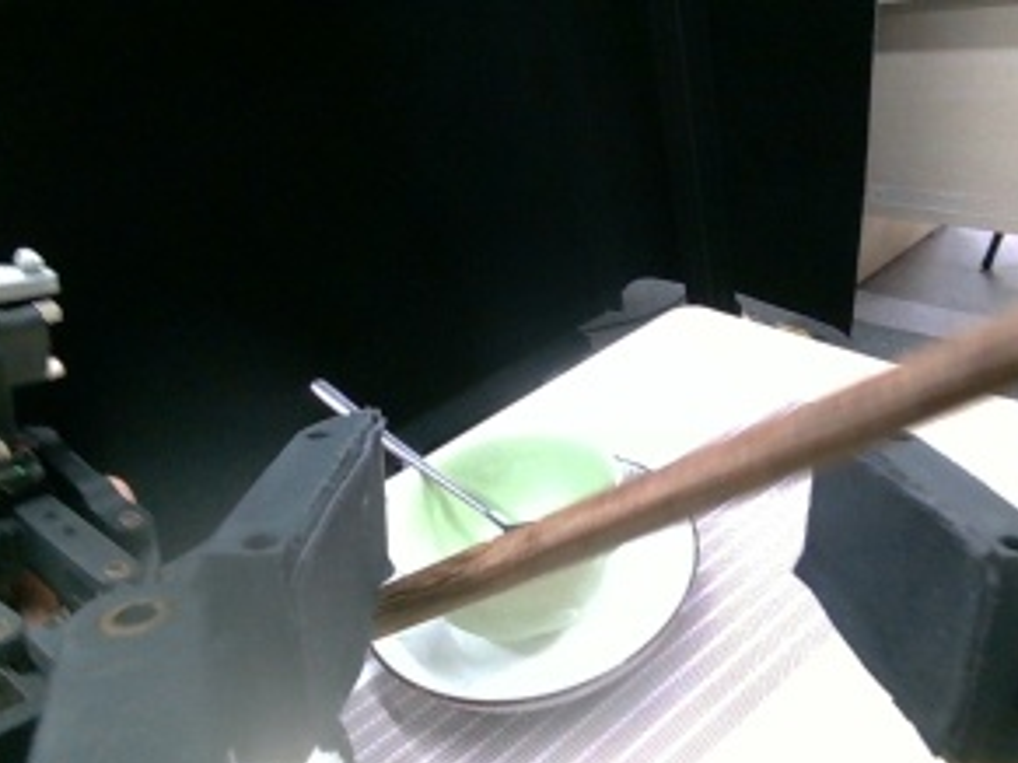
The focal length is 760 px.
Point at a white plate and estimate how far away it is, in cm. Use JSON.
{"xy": [491, 677], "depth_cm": 37.4}
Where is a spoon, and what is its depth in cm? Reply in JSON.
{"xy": [404, 453], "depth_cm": 42.6}
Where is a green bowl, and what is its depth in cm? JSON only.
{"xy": [529, 470], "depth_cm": 42.9}
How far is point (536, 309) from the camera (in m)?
1.698
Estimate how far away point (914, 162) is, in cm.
156.6
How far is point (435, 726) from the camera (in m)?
0.366
